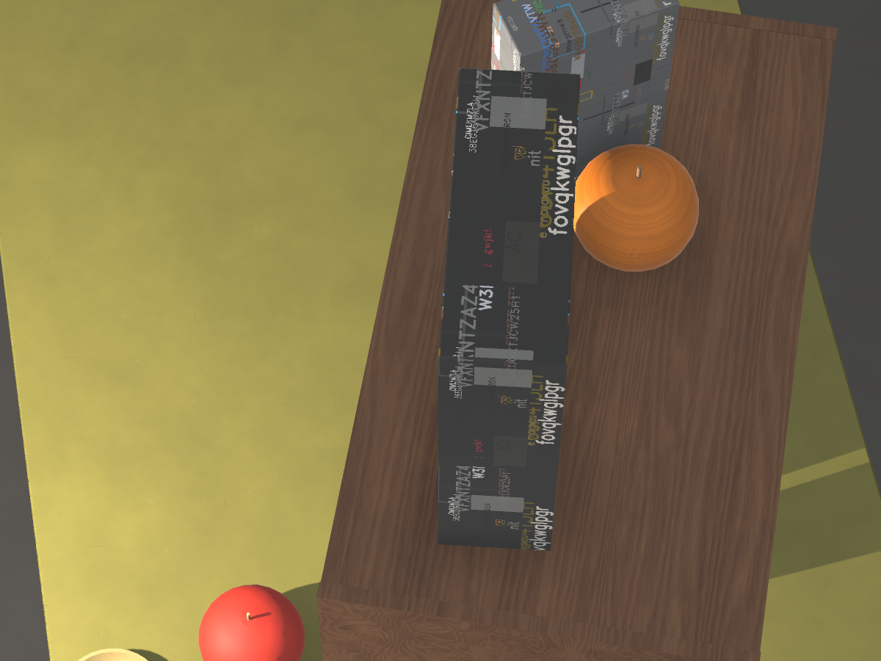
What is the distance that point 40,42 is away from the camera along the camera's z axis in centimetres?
246.5

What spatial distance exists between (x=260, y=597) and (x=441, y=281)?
1.955ft

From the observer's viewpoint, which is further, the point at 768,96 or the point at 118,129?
the point at 118,129

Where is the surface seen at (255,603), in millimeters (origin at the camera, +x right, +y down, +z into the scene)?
(-144, 212, 2121)

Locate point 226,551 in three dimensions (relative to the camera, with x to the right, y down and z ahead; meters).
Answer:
(-0.175, 0.180, 2.225)

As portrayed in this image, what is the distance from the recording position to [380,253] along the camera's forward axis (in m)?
2.360

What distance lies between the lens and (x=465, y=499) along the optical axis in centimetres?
146.3

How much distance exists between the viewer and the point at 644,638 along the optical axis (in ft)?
4.889

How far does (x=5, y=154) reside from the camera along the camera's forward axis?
2407 mm

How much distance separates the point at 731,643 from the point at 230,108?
3.507 feet

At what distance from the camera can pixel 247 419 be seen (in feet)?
7.487

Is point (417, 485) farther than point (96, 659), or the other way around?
point (96, 659)

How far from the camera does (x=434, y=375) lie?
1.568 m

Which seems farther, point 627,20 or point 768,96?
point 768,96

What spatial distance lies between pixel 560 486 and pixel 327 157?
3.017 ft

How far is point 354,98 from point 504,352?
1.140m

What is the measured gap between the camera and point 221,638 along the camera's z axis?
211.2 cm
